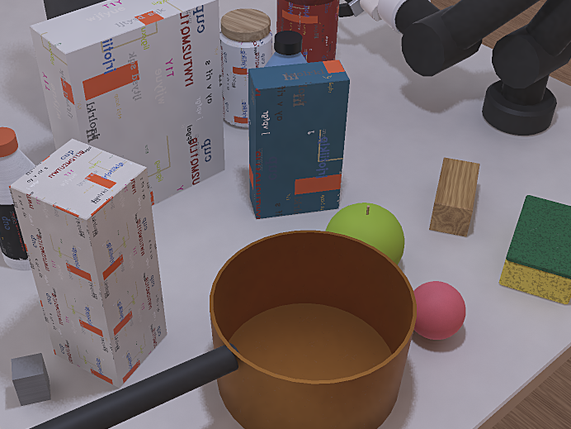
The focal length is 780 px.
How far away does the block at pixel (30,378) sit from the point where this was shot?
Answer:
~651 mm.
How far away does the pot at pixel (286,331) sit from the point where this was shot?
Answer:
~735 mm.
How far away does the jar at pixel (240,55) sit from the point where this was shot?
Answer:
~918 mm.
